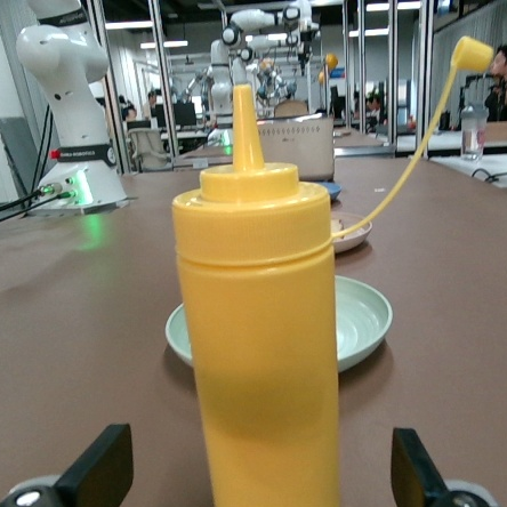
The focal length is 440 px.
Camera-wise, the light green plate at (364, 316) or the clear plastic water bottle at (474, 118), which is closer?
The light green plate is closer.
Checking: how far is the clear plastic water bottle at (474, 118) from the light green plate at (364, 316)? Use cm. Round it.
My estimate is 142 cm.
